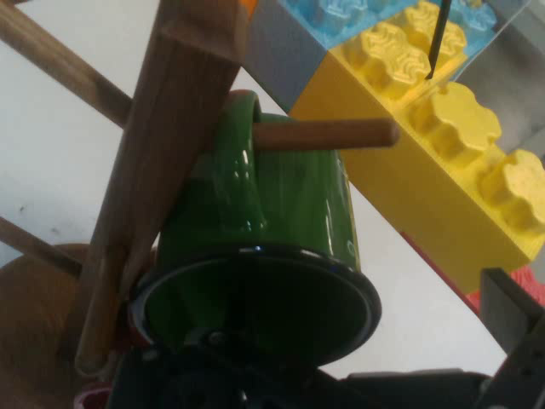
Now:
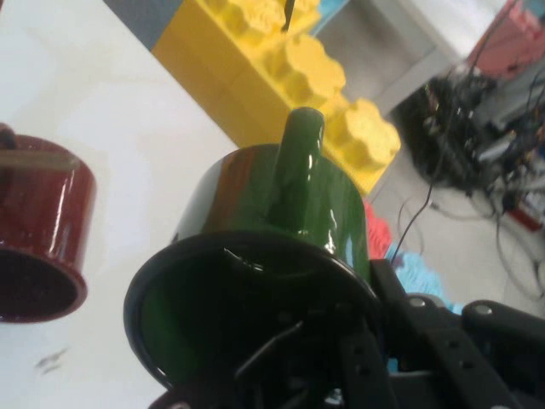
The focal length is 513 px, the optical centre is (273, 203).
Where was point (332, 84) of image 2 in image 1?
[486, 135]
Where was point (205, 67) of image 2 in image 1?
hidden
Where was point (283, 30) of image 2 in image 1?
[427, 78]
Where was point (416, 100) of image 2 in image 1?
out of view
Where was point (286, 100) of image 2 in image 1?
[433, 157]
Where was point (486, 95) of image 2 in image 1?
out of view
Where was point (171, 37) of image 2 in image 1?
[310, 95]
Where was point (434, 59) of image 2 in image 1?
out of view
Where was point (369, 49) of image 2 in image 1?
[512, 80]
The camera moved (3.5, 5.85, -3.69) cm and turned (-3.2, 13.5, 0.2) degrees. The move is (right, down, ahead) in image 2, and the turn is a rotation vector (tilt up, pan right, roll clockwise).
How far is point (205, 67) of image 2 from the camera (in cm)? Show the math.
In image 1: hidden, so can't triangulate
Depth ≈ 99.3 cm
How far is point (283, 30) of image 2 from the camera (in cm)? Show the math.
In image 1: (427, 78)
Lens distortion: small
Without the rotation = (427, 78) rotated by (3.2, -13.5, -0.2) degrees = (303, 53)
Parallax in y = 53 - 30 = 23 px
Pixels from centre = 53 - 203 = -150 px
Depth = (focal length × move down - pixels from centre × move ahead) / parallax = (513 × 5.85 - (-150) × (-3.69)) / 23 = (3001.05 - 553.5) / 23 = 2447.55 / 23 = 106.4 cm
